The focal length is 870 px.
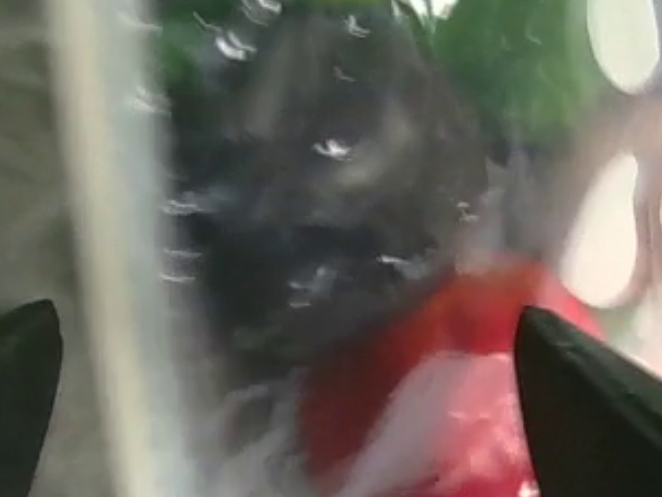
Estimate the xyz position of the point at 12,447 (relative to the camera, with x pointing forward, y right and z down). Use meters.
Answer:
(0.130, -0.048, 0.030)

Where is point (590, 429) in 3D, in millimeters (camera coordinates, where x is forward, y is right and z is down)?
(112, 33, 23)

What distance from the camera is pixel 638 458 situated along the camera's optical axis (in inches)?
3.76

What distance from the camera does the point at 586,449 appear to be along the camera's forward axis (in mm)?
114

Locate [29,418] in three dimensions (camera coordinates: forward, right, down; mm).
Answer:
(138, -48, 27)

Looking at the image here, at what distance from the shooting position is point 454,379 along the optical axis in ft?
0.551

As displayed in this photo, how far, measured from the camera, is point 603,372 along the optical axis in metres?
0.112

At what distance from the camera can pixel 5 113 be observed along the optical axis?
146 millimetres

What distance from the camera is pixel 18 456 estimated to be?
134 mm

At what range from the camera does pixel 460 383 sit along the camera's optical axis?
0.168 metres

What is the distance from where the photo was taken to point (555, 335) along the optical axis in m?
0.131

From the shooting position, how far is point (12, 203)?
147mm
